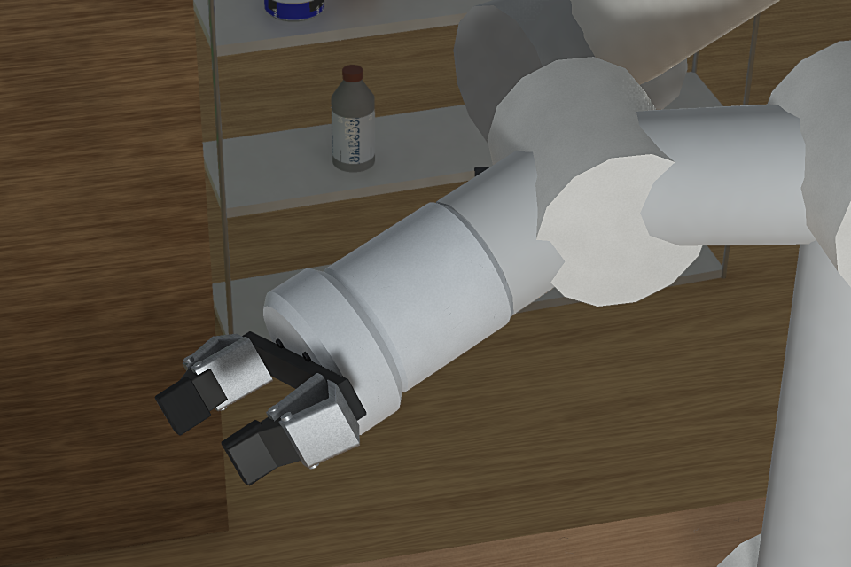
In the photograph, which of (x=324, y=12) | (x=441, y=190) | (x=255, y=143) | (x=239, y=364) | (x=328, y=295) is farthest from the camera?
(x=441, y=190)

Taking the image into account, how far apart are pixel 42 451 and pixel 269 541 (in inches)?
13.58

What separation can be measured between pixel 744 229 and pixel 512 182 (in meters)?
0.101

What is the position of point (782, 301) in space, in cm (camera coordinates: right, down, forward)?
(57.8, 2.9, 305.4)

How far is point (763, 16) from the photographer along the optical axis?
3.850 m

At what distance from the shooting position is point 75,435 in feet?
8.006

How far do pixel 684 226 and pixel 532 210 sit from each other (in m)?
0.066

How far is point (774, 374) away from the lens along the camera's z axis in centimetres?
290.0

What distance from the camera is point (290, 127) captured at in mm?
3476

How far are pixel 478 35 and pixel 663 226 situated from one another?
0.690ft

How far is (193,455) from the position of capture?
2.507 metres

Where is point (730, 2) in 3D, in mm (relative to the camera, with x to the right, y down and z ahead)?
(149, -137, 917)

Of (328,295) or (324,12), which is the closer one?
(328,295)

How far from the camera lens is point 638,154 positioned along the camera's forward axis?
2.603 ft

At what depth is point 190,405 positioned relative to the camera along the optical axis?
2.732 feet

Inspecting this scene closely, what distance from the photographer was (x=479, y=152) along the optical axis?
2874 millimetres

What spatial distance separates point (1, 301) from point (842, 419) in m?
1.624

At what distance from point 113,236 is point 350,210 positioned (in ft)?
3.315

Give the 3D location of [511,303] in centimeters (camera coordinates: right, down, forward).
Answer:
(3.7, 0.9, 81.5)

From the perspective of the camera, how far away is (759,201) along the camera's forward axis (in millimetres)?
784

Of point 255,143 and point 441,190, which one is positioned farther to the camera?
point 441,190

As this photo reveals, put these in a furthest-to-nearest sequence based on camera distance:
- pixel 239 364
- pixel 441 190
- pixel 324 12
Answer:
pixel 441 190 > pixel 324 12 > pixel 239 364

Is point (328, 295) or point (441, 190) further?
point (441, 190)
